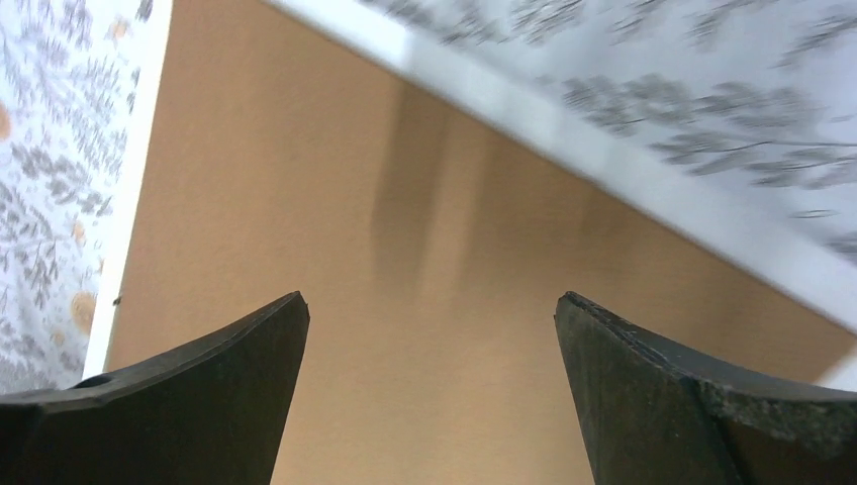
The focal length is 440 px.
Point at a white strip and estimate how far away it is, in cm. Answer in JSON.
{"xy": [694, 207], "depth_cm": 17.0}
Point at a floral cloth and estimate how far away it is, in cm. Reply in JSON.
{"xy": [73, 40], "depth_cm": 27.6}
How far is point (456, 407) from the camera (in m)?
0.232
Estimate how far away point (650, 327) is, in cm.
18.6
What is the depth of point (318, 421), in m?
0.272
